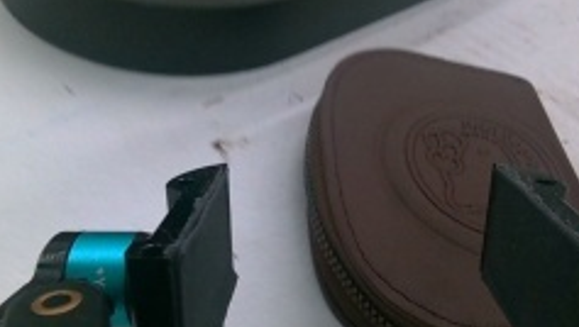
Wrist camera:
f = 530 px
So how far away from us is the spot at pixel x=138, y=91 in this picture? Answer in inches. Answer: Roughly 7.7 in.
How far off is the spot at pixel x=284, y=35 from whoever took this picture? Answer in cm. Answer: Roughly 21.0 cm.
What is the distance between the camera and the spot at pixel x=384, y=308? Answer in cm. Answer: Roughly 12.6 cm.
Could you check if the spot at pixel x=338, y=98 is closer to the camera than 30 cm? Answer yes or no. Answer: Yes.
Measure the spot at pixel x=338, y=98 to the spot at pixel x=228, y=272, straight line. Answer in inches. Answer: Roughly 3.3 in.
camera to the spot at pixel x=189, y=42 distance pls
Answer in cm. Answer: Roughly 19.4 cm.
